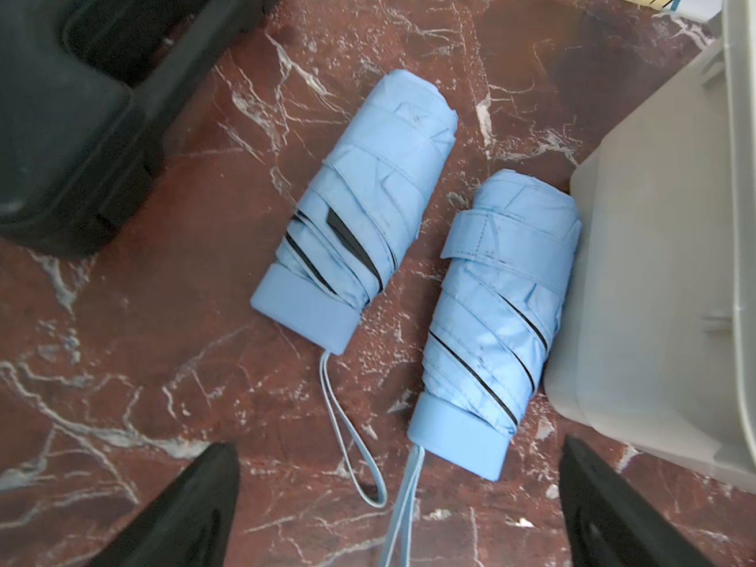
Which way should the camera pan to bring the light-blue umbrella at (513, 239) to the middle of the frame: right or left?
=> right
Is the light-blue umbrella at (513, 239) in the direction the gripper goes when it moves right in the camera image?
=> yes
